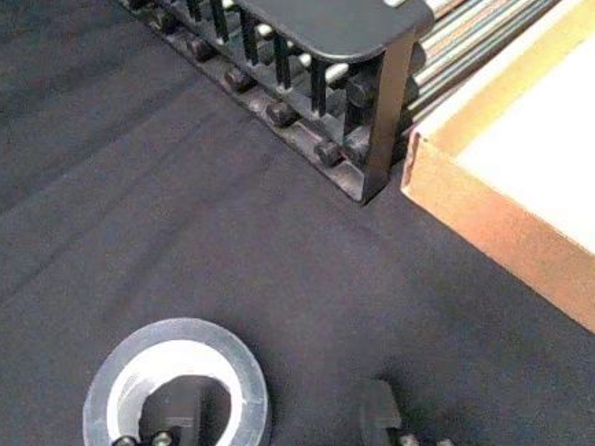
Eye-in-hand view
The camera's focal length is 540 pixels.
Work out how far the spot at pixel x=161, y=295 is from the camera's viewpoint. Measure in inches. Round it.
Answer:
Close to 8 in.
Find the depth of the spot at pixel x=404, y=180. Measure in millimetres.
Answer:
Looks like 228 mm.
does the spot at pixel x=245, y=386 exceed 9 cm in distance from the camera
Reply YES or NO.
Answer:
YES.
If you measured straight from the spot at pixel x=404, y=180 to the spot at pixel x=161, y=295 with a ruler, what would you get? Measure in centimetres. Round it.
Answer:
I'd say 11 cm.
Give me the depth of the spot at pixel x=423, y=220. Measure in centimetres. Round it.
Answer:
23 cm from the camera.
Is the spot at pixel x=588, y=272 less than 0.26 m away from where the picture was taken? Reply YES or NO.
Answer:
YES.
